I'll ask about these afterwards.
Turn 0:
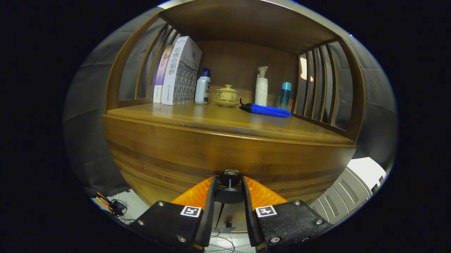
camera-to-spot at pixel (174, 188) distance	160 millimetres
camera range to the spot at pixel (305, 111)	363 millimetres
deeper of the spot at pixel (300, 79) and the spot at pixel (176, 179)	the spot at pixel (300, 79)
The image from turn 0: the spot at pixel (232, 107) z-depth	376 millimetres
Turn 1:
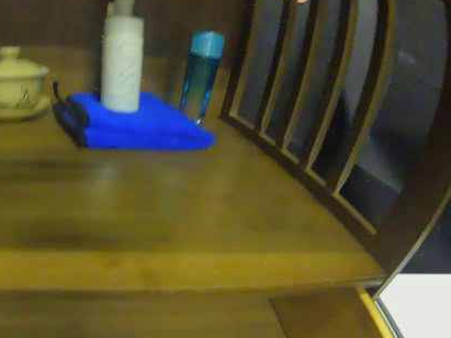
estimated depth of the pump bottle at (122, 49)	360 millimetres
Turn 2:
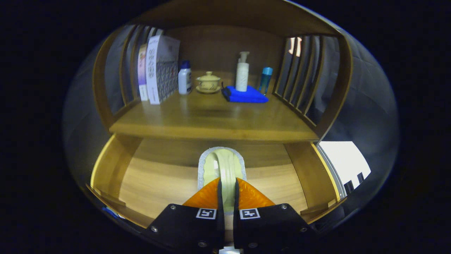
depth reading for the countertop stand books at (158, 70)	227 millimetres
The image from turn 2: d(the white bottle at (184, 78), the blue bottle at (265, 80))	281 millimetres
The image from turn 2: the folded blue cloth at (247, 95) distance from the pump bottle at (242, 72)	103 millimetres
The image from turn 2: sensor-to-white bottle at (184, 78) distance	310 millimetres
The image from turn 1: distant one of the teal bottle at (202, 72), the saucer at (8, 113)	the teal bottle
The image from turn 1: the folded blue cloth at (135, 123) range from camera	339 millimetres
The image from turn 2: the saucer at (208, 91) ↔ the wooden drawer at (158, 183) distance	352 millimetres
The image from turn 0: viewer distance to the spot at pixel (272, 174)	148 millimetres
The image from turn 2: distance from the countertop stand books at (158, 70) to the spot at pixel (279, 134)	355 millimetres
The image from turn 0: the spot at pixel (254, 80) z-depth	437 millimetres
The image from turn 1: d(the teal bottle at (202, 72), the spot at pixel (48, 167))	225 millimetres
